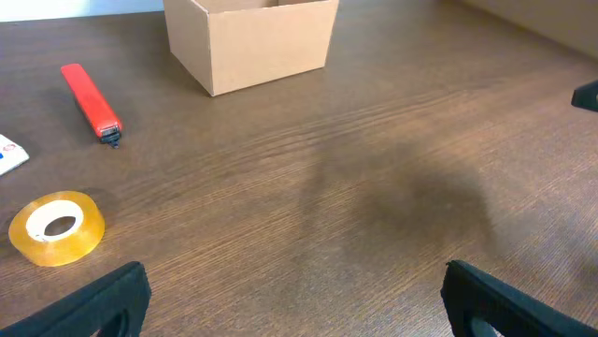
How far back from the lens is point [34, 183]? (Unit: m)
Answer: Roughly 0.26 m.
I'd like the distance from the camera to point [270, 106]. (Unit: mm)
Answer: Roughly 387 mm.
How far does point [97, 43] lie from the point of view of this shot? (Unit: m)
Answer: Roughly 0.44 m.
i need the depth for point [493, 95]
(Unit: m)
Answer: Roughly 0.50 m.
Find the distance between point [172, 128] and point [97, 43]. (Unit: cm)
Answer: Roughly 23 cm.
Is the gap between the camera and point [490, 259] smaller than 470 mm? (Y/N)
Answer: Y.
